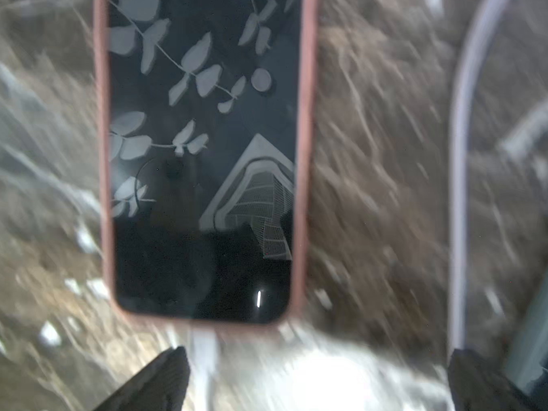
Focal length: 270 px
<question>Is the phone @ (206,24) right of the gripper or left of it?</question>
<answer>left</answer>
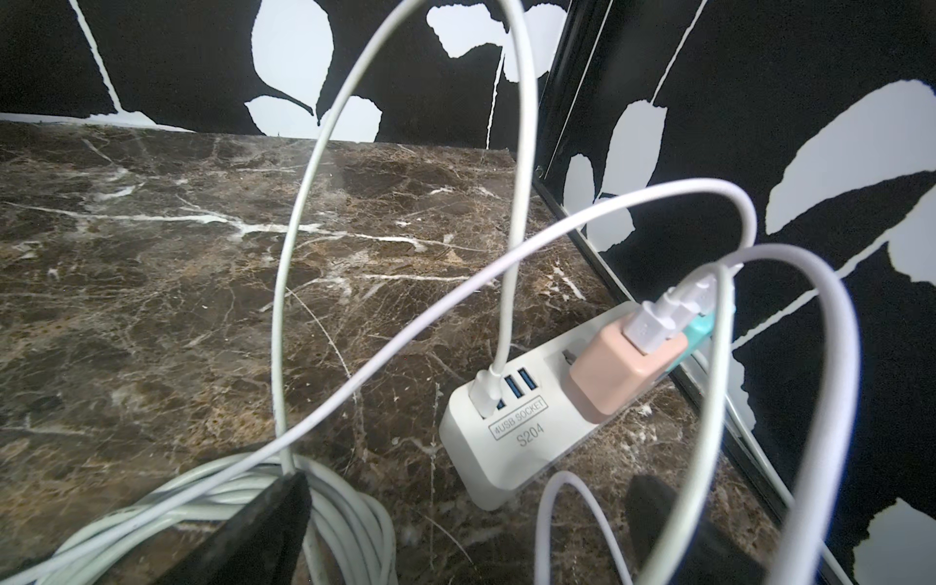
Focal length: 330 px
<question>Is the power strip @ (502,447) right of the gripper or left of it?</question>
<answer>right</answer>
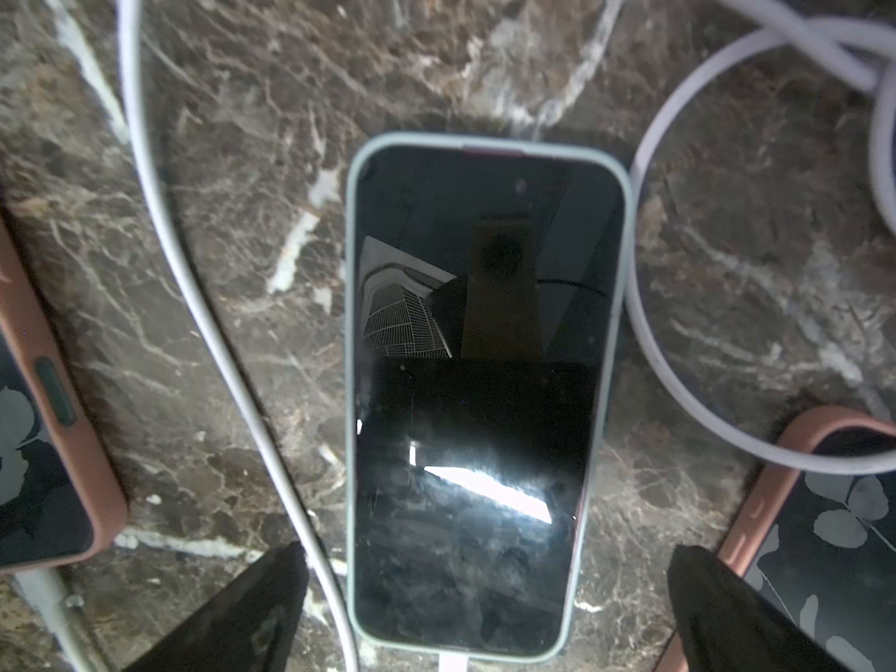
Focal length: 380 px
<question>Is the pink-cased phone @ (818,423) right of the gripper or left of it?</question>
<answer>right</answer>
